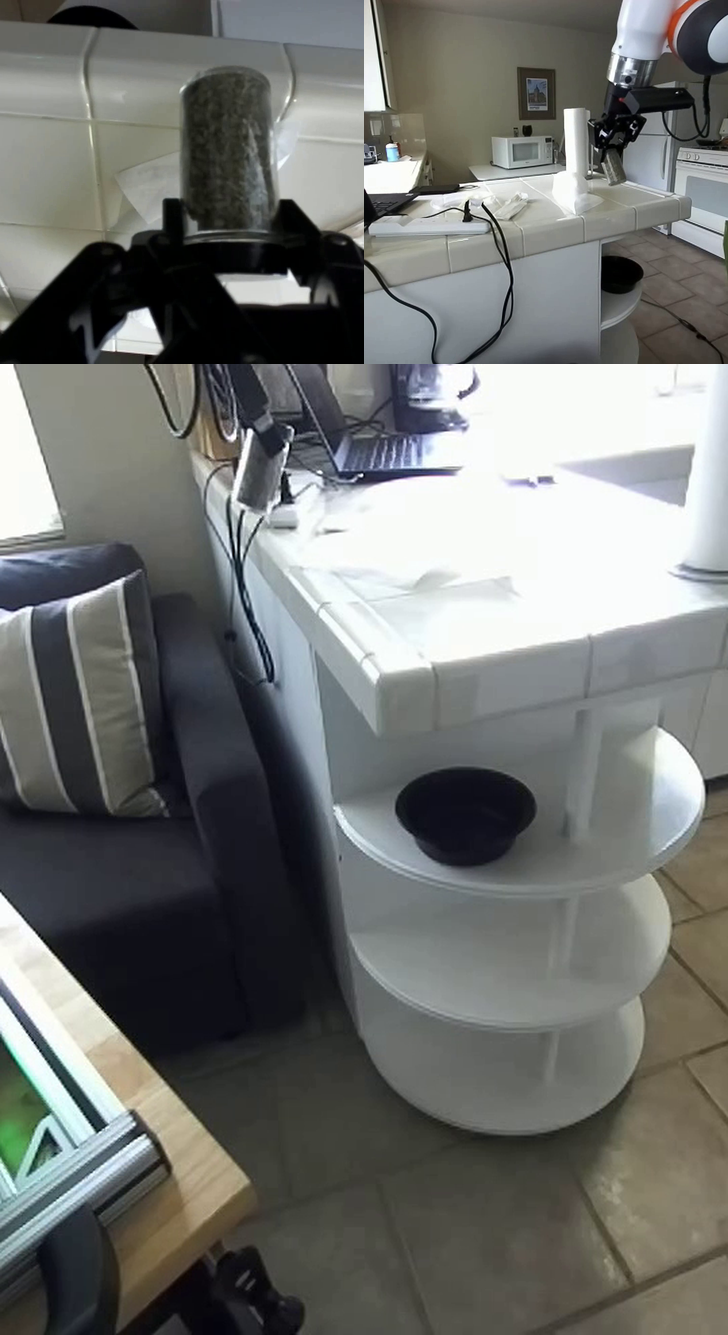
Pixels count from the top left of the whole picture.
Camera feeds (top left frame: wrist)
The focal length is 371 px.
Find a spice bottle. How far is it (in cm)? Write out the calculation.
Position in the image: (229, 151)
Edge pixels: (180, 149), (273, 148)
Size in the image = sqrt((273 - 180)^2 + (149 - 148)^2) = 93 px
Real size: about 3.7 cm
Distance = focal length * real size / size in the image = 371 * 3.7 / 93 = 14.8 cm
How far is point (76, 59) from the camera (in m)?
0.28
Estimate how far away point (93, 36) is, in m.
0.29
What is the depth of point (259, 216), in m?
0.13
